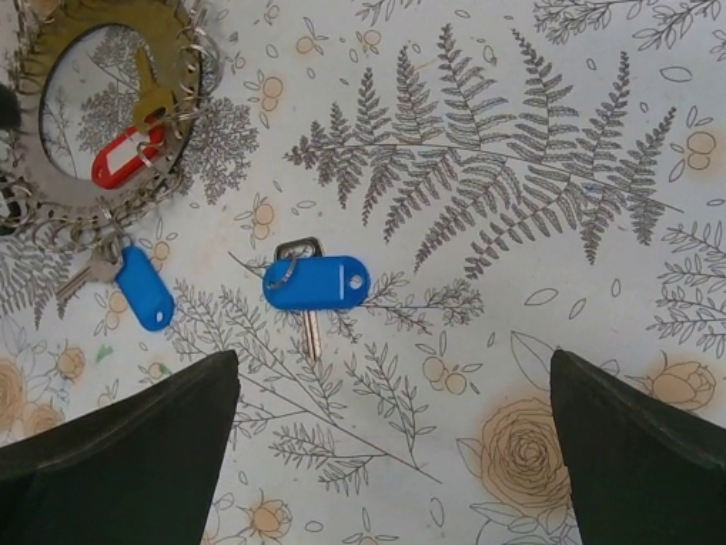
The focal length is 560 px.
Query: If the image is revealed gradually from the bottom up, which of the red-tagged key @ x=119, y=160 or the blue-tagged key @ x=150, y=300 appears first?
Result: The blue-tagged key
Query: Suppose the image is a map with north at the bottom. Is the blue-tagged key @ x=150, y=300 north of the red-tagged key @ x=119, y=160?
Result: Yes
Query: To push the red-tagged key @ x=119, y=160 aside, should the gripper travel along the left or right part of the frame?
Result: Left
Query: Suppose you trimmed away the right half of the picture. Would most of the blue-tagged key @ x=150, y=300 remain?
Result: Yes
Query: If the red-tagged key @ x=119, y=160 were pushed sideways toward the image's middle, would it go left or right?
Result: Right
